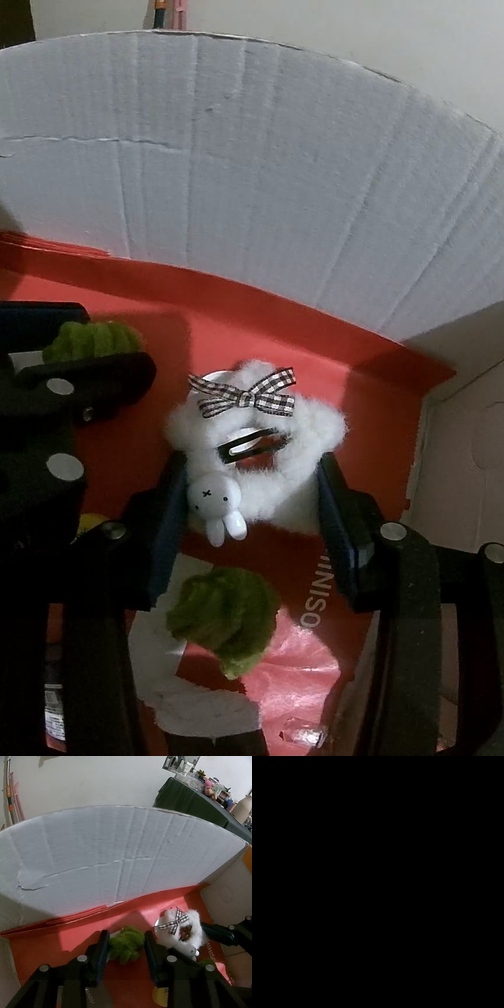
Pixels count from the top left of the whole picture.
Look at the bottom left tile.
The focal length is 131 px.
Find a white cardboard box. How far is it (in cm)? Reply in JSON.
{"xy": [104, 855], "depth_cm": 6.6}
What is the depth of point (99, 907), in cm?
11.1
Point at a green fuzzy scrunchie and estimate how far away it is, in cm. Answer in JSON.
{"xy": [126, 945], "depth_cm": 10.3}
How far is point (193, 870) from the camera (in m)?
0.113
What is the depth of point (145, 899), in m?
0.130
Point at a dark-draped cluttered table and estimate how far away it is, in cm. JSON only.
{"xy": [190, 802], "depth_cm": 62.1}
